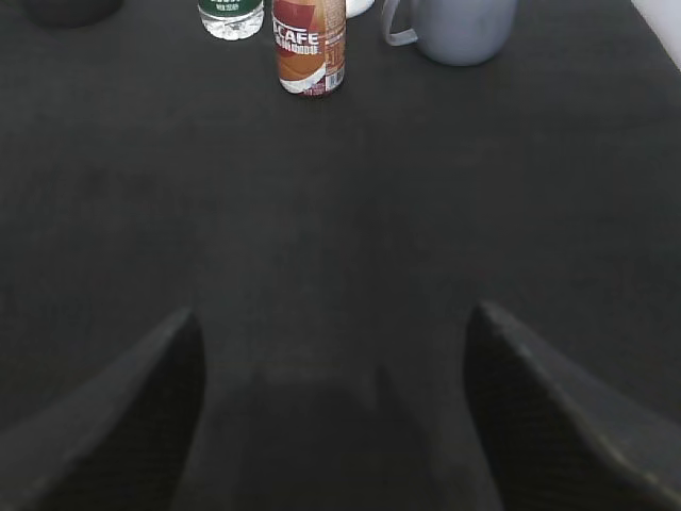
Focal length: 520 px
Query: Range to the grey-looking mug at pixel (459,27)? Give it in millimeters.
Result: Close to 400 mm.
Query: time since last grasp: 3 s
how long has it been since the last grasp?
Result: 3 seconds
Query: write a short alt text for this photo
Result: a mostly empty dark table with a few drink containers at the far edge, seen from a gripper's camera.
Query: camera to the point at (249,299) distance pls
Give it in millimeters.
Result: Maybe 303 mm.
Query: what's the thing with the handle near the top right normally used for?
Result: it's a mug, normally used for drinking things like coffee or tea.
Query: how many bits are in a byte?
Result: eight bits
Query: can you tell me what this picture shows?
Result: a dark tabletop with a few items along the top edge, including a brown drink container, the bottom of a clear bottle and a greyish mug, with blurry dark gripper fingers at the bottom.
